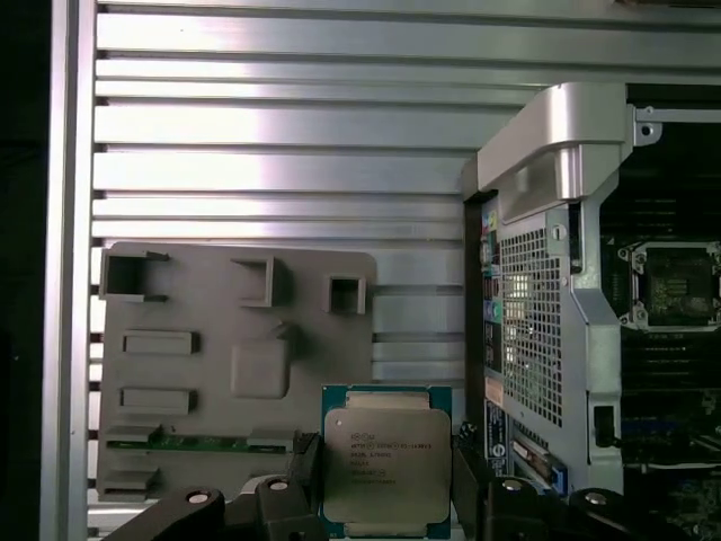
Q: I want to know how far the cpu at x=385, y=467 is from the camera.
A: Roughly 14.8 cm.
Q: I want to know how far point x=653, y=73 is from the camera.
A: Roughly 39.2 cm.
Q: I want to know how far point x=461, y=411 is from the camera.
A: Roughly 37.8 cm.
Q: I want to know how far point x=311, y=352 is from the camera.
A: Roughly 36.9 cm.
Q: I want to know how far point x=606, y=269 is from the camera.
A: Roughly 36.9 cm.
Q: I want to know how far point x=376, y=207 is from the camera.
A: Roughly 38.1 cm.
